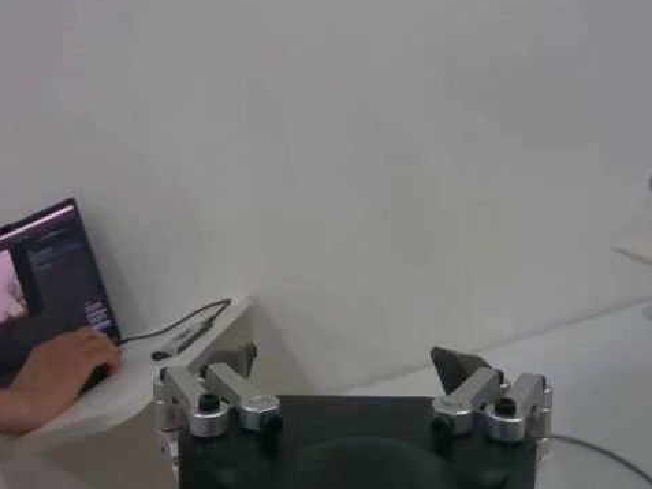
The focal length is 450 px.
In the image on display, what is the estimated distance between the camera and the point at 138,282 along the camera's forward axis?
2.491 feet

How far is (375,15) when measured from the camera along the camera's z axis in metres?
0.614

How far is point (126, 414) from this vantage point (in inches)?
16.50

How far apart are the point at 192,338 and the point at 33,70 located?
0.528 meters

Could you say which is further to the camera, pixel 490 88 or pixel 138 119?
pixel 138 119

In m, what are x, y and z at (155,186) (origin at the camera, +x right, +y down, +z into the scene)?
(-0.274, -0.093, 0.720)

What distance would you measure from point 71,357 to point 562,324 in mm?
646

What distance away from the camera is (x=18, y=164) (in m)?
0.756

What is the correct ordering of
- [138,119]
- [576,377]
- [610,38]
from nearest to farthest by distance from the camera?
[576,377] < [610,38] < [138,119]

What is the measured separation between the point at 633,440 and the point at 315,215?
46.4 centimetres

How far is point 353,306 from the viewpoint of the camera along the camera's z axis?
70.1cm

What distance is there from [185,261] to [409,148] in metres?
0.398

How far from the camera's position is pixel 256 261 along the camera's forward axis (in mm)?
715

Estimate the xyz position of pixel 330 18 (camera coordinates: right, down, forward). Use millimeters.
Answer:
(6, -315, 625)

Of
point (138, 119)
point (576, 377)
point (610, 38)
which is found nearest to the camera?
point (576, 377)

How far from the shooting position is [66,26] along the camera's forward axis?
0.692 meters

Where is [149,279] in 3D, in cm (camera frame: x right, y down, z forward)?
(-29.6, 5.8, 75.4)

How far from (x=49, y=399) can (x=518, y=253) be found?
1.994 ft

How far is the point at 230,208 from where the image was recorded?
70.5cm

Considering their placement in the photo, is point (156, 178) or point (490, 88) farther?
point (156, 178)

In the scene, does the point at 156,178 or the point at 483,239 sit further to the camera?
the point at 156,178

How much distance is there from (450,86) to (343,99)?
148 mm

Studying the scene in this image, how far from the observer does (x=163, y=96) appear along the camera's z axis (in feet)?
2.257
